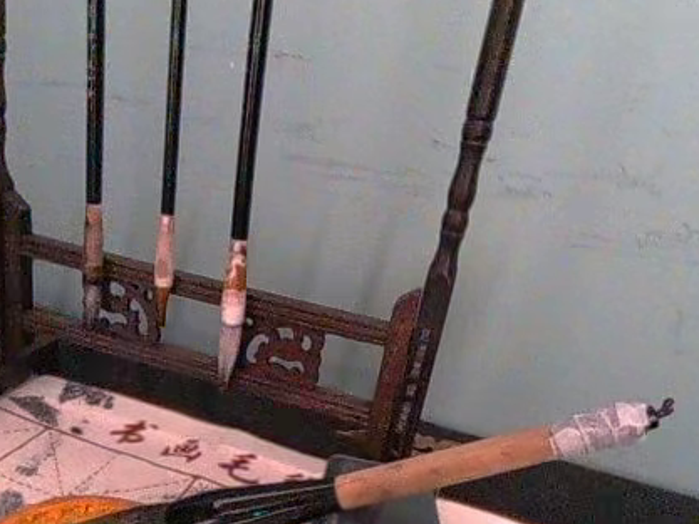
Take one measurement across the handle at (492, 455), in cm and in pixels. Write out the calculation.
Real size ≈ 12.1 cm
Opposite edges: (337, 494), (671, 411)
Apparent size = √((671 − 337)² + (494 − 411)²) = 344 px
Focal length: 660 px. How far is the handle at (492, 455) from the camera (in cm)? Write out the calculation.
Depth = focal length × real size / apparent size = 660 × 12.1 / 344 = 23.2 cm
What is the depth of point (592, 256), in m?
0.40
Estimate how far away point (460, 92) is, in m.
0.39
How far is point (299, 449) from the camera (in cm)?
40.3
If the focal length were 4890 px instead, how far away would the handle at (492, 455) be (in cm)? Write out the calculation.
Depth = focal length × real size / apparent size = 4890 × 12.1 / 344 = 172.0 cm
